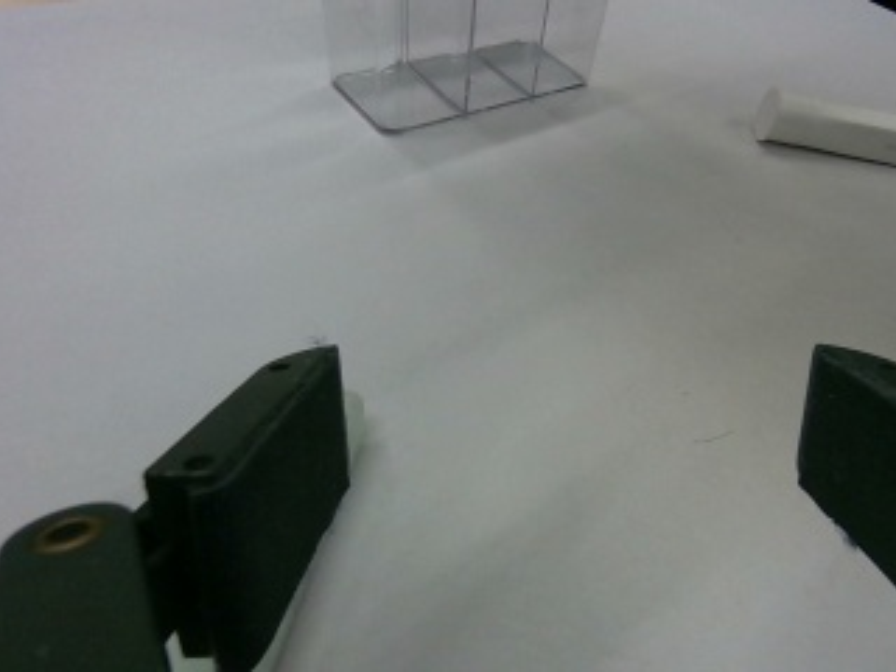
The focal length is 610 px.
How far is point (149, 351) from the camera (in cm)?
18.2
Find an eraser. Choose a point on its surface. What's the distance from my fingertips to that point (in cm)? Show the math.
Where the fingertips would meet: at (578, 376), depth ≈ 11.4 cm
Eraser: at (877, 135), depth ≈ 31.0 cm
Ahead = object depth - fingertip depth = 31.0 - 11.4 = 19.6 cm
Right of the fingertips ≈ 17.1 cm
Down from the fingertips ≈ -11.1 cm
Straight-line distance = √(ahead² + right² + down²) = √(19.6² + 17.1² + (-11.1)²) = 28.3 cm
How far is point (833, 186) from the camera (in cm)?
30.3
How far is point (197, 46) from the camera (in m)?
0.304
